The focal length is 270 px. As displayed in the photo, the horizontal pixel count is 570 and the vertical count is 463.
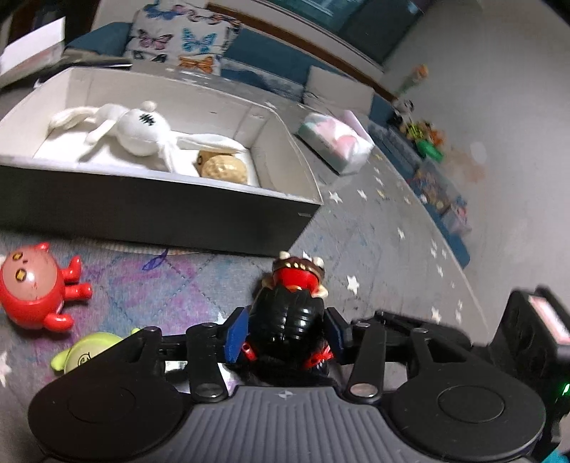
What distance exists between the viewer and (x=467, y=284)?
49.1 centimetres

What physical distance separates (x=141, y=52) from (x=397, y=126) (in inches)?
86.93

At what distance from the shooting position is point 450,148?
1863mm

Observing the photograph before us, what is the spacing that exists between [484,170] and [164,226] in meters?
2.283

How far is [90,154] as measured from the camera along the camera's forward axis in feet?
0.676

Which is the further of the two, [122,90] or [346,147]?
[346,147]

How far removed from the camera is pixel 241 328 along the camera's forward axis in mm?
123

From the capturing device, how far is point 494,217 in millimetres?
1555

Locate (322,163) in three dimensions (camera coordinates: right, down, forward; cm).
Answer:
(6.3, -15.3, 44.6)

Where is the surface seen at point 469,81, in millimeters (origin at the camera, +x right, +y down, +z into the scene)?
(1652, -1535, 1595)

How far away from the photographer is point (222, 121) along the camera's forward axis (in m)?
0.308

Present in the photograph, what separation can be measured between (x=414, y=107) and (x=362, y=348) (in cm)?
281.1

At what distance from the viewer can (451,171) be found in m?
1.875

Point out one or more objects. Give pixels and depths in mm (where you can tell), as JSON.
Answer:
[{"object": "gray box", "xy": [160, 213], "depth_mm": 167}, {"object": "wall", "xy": [504, 130]}]

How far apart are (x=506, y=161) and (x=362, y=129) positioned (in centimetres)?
189.1

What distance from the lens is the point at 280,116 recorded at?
502 mm

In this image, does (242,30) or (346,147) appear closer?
(346,147)

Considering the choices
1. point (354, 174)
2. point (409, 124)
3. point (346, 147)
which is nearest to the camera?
point (346, 147)
